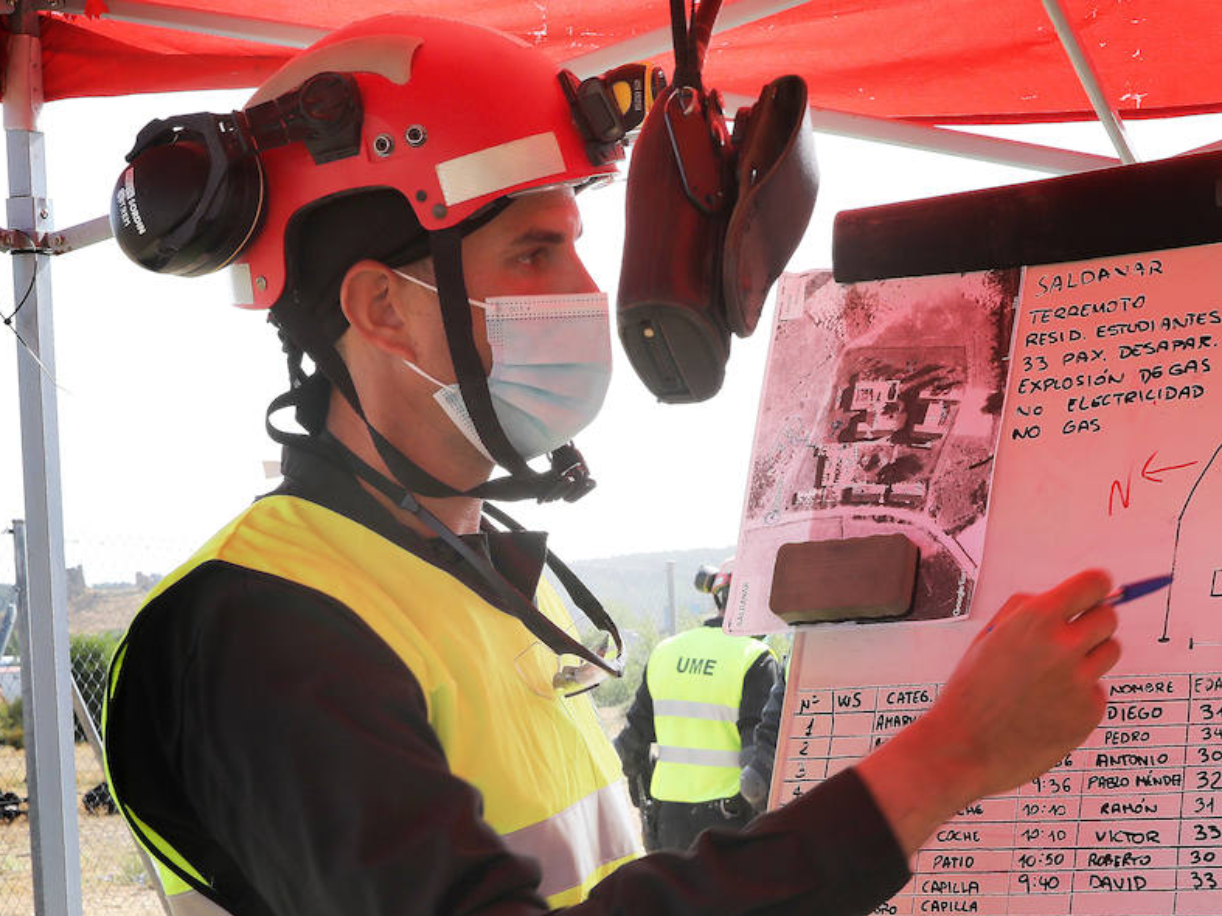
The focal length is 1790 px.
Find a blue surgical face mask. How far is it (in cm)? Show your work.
Position in the image: (539, 368)
Opposite edges: (472, 443), (603, 294)
Apparent size = sqrt((603 - 472)^2 + (443 - 294)^2) = 198 px
Physical size ≈ 14.1 cm
Distance = focal length * physical size / apparent size = 1790 * 14.1 / 198 = 127.5 cm
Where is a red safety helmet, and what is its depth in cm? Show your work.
Position in the image: (370, 140)
Opposite edges: (114, 208), (651, 72)
Apparent size = sqrt((651 - 114)^2 + (208 - 72)^2) = 554 px
Physical size ≈ 39.0 cm
Distance = focal length * physical size / apparent size = 1790 * 39.0 / 554 = 126.0 cm
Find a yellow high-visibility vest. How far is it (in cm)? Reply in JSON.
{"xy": [541, 822], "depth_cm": 117.0}
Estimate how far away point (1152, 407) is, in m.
1.314
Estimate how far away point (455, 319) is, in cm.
123.3
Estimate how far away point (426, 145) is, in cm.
122.2
